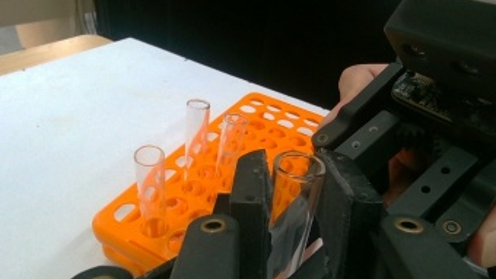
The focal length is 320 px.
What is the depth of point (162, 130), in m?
0.371
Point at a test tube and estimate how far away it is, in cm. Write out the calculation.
Position in the image: (149, 154)
Endpoints: (137, 191), (163, 190)
Size in the image = √((163 − 137)² + (191 − 190)²) = 26 px
Actual size ≈ 1.4 cm
Depth = focal length × actual size ÷ size in the image = 320 × 1.4 ÷ 26 = 17.2 cm
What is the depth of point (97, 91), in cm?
41.4
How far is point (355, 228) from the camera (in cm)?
7.6
